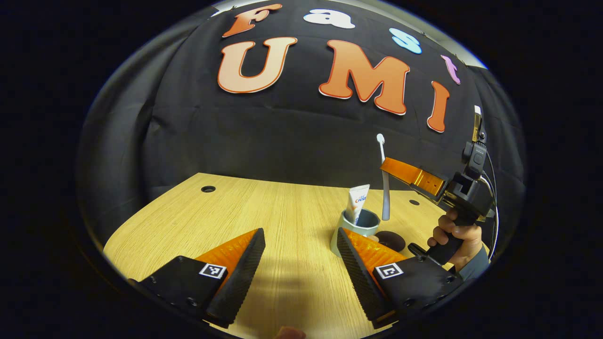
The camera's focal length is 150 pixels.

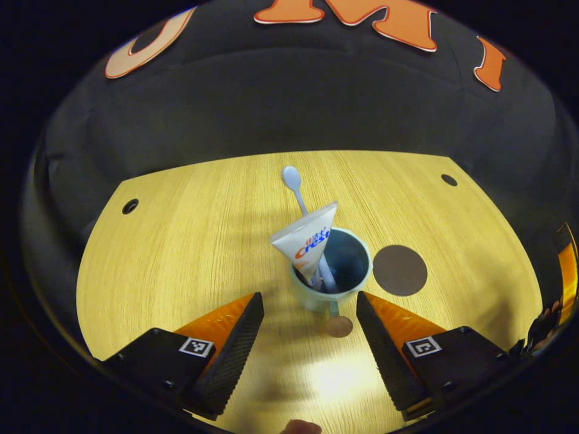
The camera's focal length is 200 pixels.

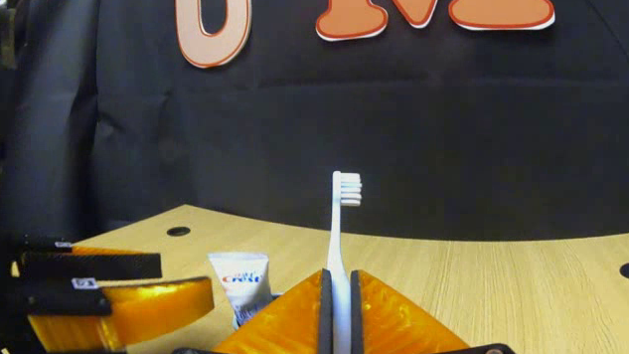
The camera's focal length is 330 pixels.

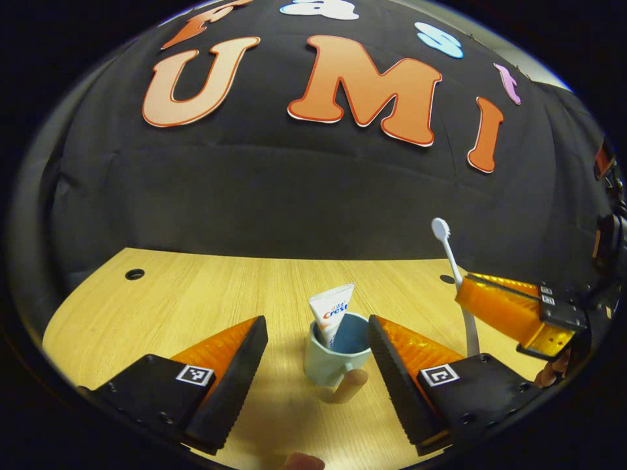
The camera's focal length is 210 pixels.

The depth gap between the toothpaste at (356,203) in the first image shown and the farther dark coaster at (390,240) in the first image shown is 9.0 cm.
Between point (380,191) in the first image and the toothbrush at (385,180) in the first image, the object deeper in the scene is point (380,191) in the first image.
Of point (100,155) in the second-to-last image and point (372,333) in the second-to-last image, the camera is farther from point (100,155) in the second-to-last image.
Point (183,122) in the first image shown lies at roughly 50.0 cm from the camera.
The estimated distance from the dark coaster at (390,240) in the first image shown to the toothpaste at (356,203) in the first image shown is 23.9 cm.
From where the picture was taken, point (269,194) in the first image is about 55.1 cm away.
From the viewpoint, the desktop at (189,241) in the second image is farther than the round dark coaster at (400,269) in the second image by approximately 6.6 cm.
